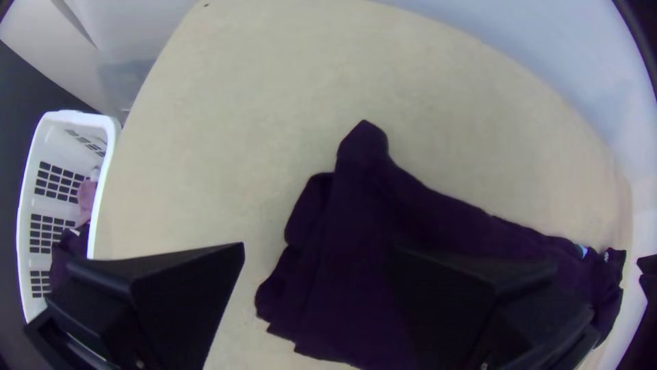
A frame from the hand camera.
How far into the scene is the t-shirt located at <355, 233>, counting from the camera in centimetres? Tell me briefly.

About 12.9 cm.

Quick check: how far is the t-shirt located at <355, 233> from the surface at <294, 227> in centimetres? Tell me briefly.

Roughly 5.4 cm in a straight line.

I need the actual distance from the surface at <313, 324> to the surface at <506, 152>, not the on-screen one. Report lengths in centimetres. Tell me briefly.

roughly 23.6 cm

Say the depth of the surface at <181, 157>. Report lengths in centimetres. Tell me briefly.

Approximately 18.6 cm.

